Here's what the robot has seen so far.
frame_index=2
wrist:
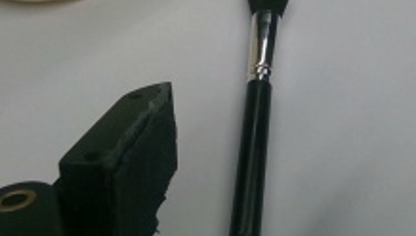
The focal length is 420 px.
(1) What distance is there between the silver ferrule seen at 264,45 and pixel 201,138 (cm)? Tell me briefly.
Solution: Looks like 5.7 cm.
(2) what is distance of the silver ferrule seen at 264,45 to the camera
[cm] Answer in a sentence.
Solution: The camera is 20.6 cm from the silver ferrule seen at 264,45.
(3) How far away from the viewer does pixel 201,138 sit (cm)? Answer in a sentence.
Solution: The camera is 19.1 cm from pixel 201,138.
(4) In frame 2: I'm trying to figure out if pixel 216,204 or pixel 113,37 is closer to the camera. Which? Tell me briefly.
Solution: Pixel 216,204, by the look of it.
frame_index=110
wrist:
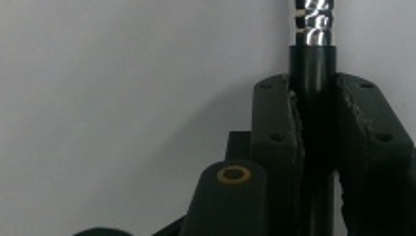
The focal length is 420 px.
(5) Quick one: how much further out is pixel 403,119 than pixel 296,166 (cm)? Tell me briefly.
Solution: About 3.4 cm further away.
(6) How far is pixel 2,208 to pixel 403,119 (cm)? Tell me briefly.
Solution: About 11.6 cm.
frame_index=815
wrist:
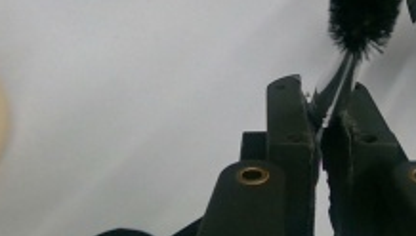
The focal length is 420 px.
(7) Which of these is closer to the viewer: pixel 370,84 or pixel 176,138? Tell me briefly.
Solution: Pixel 176,138, it seems.
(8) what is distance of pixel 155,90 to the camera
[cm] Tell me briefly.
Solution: Looks like 27.1 cm.
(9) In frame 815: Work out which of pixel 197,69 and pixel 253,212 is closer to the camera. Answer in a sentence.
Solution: Pixel 253,212 is closer.
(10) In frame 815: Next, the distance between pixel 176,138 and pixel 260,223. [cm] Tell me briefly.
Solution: 19.4 cm or so.
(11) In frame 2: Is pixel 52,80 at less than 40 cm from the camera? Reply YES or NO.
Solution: YES
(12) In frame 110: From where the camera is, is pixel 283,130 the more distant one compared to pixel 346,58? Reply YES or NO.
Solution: NO
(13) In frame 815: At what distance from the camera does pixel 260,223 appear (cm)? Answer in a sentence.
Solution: The camera is 6.4 cm from pixel 260,223.
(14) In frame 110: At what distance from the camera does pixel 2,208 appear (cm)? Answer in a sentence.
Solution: The camera is 13.1 cm from pixel 2,208.
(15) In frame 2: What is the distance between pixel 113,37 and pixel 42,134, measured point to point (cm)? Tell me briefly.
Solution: Straight line: 6.2 cm.
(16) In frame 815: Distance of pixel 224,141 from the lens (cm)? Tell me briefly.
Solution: About 25.8 cm from the camera.
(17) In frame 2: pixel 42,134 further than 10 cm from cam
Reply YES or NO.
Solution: YES
